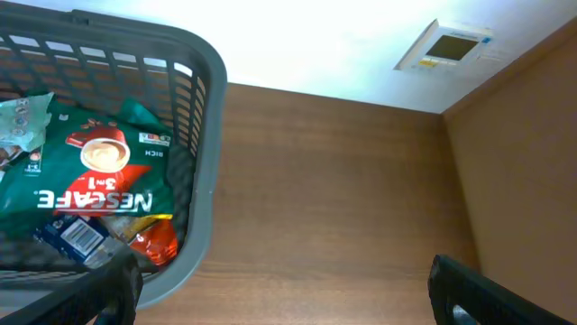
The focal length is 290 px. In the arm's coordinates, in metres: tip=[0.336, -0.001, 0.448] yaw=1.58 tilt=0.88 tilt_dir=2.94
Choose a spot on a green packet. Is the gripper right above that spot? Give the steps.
Green packet: at (93, 175)
Where the gripper would land: (222, 289)
Gap right in the image ≈ -0.186 m
Gap up in the image ≈ 0.132 m
Image right, in the arm's axes = (cos(yaw), sin(yaw)) = (cos(1.58), sin(1.58)) = (-0.009, 1.000)
Image up, in the arm's axes = (-sin(yaw), cos(yaw)) = (-1.000, -0.009)
Move = gap right · image right + gap up · image up = -0.186 · (-0.009, 1.000) + 0.132 · (-1.000, -0.009) = (-0.130, -0.187) m
Goal = tip + move = (0.336, -0.001) + (-0.130, -0.187) = (0.206, -0.188) m
Distance to move = √((-0.130)² + (-0.187)²) = 0.228 m
Lined up (within 0.02 m)? 0.228 ≥ 0.02, so no
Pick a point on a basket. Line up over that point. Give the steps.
Basket: at (101, 59)
Where the gripper would land: (222, 289)
Gap right in the image ≈ -0.188 m
Gap up in the image ≈ 0.264 m
Image right, in the arm's axes = (cos(yaw), sin(yaw)) = (cos(1.58), sin(1.58)) = (-0.009, 1.000)
Image up, in the arm's axes = (-sin(yaw), cos(yaw)) = (-1.000, -0.009)
Move = gap right · image right + gap up · image up = -0.188 · (-0.009, 1.000) + 0.264 · (-1.000, -0.009) = (-0.262, -0.190) m
Goal = tip + move = (0.336, -0.001) + (-0.262, -0.190) = (0.074, -0.191) m
Distance to move = √((-0.262)² + (-0.190)²) = 0.324 m
Lined up before moving (within 0.02 m)? 0.324 ≥ 0.02, so no
